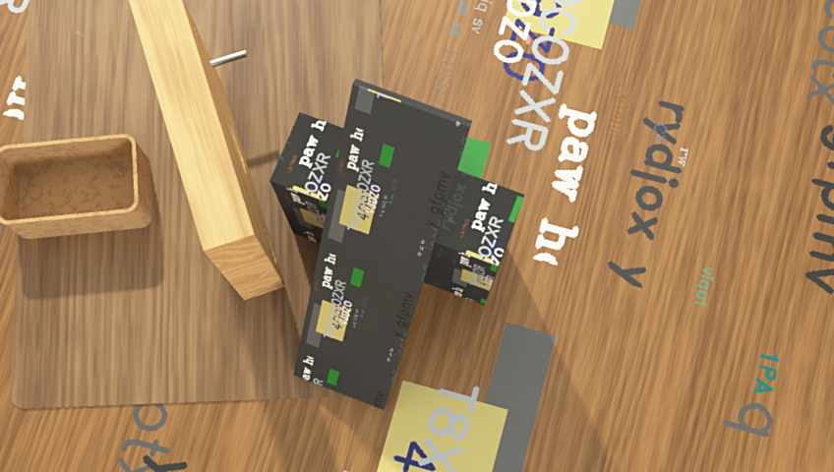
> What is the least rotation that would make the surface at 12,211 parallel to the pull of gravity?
0 degrees.
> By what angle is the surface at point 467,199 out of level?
0 degrees.
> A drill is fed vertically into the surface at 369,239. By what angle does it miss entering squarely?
56 degrees.
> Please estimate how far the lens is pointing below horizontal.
76 degrees.
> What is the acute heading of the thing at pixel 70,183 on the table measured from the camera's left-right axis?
6 degrees.
